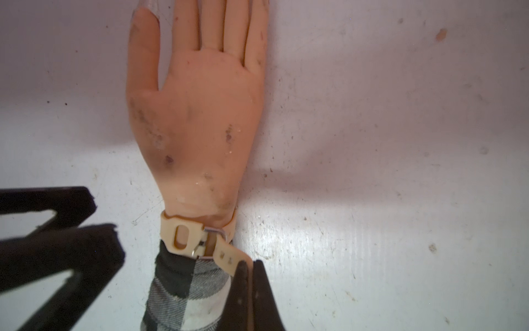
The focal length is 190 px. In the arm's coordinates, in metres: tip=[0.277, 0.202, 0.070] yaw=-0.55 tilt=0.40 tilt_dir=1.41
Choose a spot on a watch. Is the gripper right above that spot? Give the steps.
Watch: at (183, 238)
Spot straight below the gripper: (270, 224)
Offset right in the image ≈ -0.055 m
Offset up in the image ≈ 0.002 m
Image right, in the arm's axes = (cos(yaw), sin(yaw)) = (cos(-0.55), sin(-0.55)) = (0.853, -0.523)
Image up, in the arm's axes = (-sin(yaw), cos(yaw)) = (0.523, 0.853)
Move = offset right · image right + offset up · image up = -0.055 · (0.853, -0.523) + 0.002 · (0.523, 0.853) = (-0.046, 0.030) m
Goal = tip + move = (0.277, 0.202) + (-0.046, 0.030) = (0.231, 0.232) m
Length of the move = √((-0.046)² + 0.030²) = 0.055 m
Lined up (within 0.02 m)? 0.055 ≥ 0.02, so no
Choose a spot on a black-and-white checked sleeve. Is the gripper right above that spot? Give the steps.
Black-and-white checked sleeve: at (183, 287)
Spot straight below the gripper: (270, 224)
Offset right in the image ≈ -0.052 m
Offset up in the image ≈ -0.026 m
Image right, in the arm's axes = (cos(yaw), sin(yaw)) = (cos(-0.55), sin(-0.55)) = (0.853, -0.523)
Image up, in the arm's axes = (-sin(yaw), cos(yaw)) = (0.523, 0.853)
Move = offset right · image right + offset up · image up = -0.052 · (0.853, -0.523) + (-0.026) · (0.523, 0.853) = (-0.058, 0.005) m
Goal = tip + move = (0.277, 0.202) + (-0.058, 0.005) = (0.219, 0.207) m
Length of the move = √((-0.058)² + 0.005²) = 0.058 m
Lined up (within 0.02 m)? 0.058 ≥ 0.02, so no
